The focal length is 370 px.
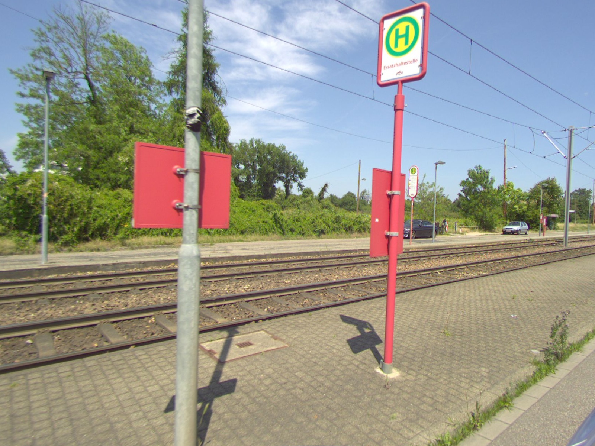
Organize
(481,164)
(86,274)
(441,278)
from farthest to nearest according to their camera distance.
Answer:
1. (481,164)
2. (441,278)
3. (86,274)

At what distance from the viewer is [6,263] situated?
1078cm

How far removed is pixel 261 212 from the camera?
982 inches

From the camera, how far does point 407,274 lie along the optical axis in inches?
391

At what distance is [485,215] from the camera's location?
133 ft

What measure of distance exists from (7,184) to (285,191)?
55492mm

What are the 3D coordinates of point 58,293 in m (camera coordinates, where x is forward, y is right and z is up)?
(6.82, -4.25, -1.21)

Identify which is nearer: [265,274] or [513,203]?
[265,274]

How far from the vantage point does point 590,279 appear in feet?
27.8

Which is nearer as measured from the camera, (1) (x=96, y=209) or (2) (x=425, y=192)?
(1) (x=96, y=209)

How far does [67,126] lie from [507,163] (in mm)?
47447

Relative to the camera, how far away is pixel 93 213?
15657 mm

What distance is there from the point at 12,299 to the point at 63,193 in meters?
9.49

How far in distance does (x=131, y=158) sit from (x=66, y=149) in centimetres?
409

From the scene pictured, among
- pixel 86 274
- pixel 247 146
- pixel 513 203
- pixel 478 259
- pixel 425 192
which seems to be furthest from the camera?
pixel 247 146

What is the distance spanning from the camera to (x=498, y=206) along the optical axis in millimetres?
41508

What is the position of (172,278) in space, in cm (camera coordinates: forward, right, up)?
(805, -266, -115)

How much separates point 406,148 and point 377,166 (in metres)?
0.34

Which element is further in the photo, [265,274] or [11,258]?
[11,258]

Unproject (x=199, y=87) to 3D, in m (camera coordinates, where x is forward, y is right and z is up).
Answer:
(1.96, -0.51, 0.69)

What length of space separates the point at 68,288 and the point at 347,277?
6.13m

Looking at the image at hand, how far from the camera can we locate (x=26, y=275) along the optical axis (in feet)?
26.9

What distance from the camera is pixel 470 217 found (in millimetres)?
40284
